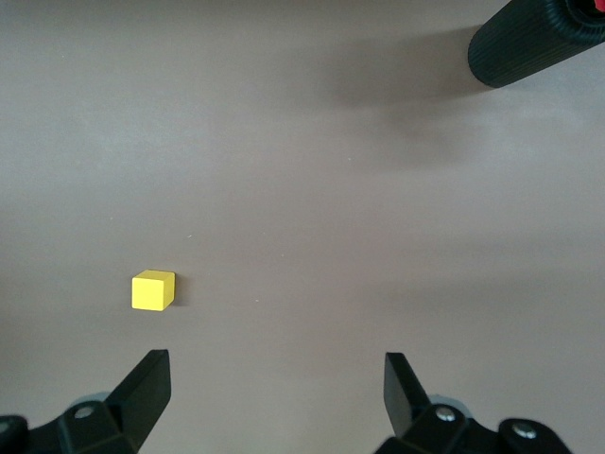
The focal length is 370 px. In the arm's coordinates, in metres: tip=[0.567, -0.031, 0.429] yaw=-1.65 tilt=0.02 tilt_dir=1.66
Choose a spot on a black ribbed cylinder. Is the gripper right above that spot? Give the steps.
Black ribbed cylinder: at (532, 35)
Where the gripper would land: (301, 233)
Error right in the image ≈ 0.252 m
Error up in the image ≈ 0.235 m
Image right, in the arm's axes = (cos(yaw), sin(yaw)) = (cos(-1.65), sin(-1.65)) = (-0.079, -0.997)
Image up, in the arm's axes = (-sin(yaw), cos(yaw)) = (0.997, -0.079)
Move = error right * image right + error up * image up = 0.252 * (-0.079, -0.997) + 0.235 * (0.997, -0.079) = (0.214, -0.270) m
New position = tip + move = (0.567, -0.031) + (0.214, -0.270) = (0.781, -0.301) m
Length of the move = sqrt(0.214^2 + (-0.270)^2) = 0.345 m
Lined up (within 0.02 m)? 0.345 >= 0.02, so no
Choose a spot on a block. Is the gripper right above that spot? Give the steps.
Block: at (152, 286)
Where the gripper would land: (301, 233)
Error right in the image ≈ -0.226 m
Error up in the image ≈ -0.071 m
Image right, in the arm's axes = (cos(yaw), sin(yaw)) = (cos(-1.65), sin(-1.65)) = (-0.079, -0.997)
Image up, in the arm's axes = (-sin(yaw), cos(yaw)) = (0.997, -0.079)
Move = error right * image right + error up * image up = -0.226 * (-0.079, -0.997) + (-0.071) * (0.997, -0.079) = (-0.053, 0.231) m
New position = tip + move = (0.567, -0.031) + (-0.053, 0.231) = (0.514, 0.200) m
Length of the move = sqrt((-0.053)^2 + 0.231^2) = 0.237 m
Lined up (within 0.02 m)? 0.237 >= 0.02, so no
